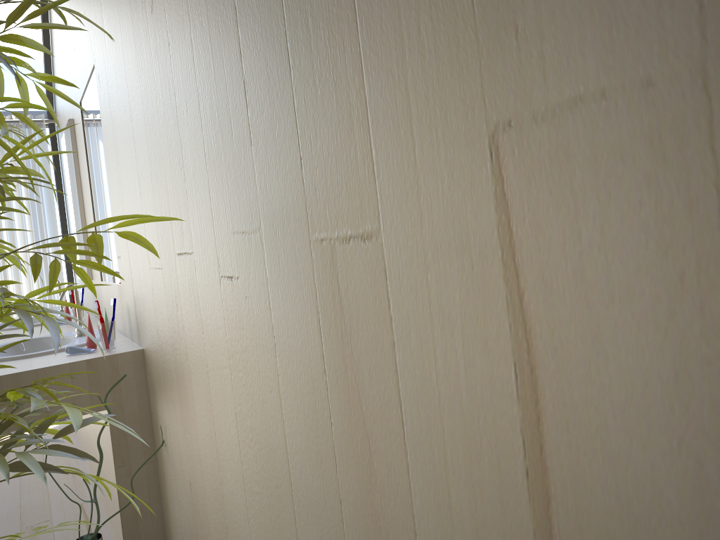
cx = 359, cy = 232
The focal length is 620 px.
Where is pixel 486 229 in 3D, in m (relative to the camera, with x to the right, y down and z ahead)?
(0.10, 0.00, 0.52)

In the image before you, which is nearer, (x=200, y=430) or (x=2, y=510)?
(x=200, y=430)

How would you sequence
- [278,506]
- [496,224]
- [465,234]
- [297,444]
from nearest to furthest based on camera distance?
[496,224], [465,234], [297,444], [278,506]

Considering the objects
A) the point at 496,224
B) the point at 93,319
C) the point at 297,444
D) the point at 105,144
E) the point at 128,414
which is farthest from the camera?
the point at 93,319

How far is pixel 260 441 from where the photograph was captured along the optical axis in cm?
110

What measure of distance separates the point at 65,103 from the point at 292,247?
128 inches

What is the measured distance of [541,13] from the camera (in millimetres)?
439

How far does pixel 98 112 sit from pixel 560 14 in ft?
7.89

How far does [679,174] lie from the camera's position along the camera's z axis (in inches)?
14.2

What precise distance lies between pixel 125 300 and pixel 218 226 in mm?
1347

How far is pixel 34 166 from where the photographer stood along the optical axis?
13.8 ft

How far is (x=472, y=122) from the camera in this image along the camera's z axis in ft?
1.69

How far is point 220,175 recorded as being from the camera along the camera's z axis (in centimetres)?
114

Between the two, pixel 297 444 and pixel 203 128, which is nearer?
pixel 297 444

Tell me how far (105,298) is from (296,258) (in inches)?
91.3

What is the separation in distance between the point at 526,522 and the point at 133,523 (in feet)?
6.34

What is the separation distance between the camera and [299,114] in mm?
811

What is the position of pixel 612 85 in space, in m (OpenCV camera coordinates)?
(0.16, -0.09, 0.39)

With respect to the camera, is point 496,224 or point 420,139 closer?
point 496,224

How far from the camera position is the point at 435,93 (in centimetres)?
56

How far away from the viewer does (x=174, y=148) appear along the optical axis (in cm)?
143

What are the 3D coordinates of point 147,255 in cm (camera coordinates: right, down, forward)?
(-64, 7, 186)

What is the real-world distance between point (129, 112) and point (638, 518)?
70.2 inches
